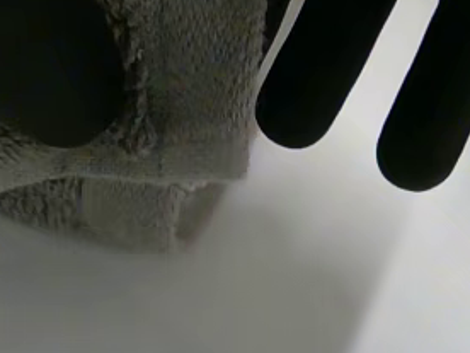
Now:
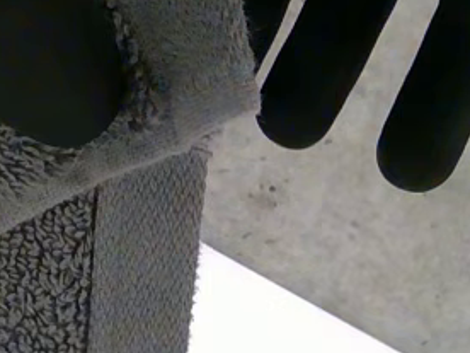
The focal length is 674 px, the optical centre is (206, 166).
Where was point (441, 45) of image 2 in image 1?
on the gripper
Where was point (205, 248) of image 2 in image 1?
out of view
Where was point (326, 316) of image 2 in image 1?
out of view
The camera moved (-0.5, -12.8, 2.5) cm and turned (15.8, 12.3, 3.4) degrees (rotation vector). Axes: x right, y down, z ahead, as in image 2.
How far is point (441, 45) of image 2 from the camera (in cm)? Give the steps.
Same point in image 1: it moves with the camera, so can't triangulate
Estimated depth ~ 11.7 cm
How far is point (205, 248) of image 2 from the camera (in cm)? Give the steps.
Same point in image 1: out of view, so can't triangulate
Estimated depth ~ 63.5 cm
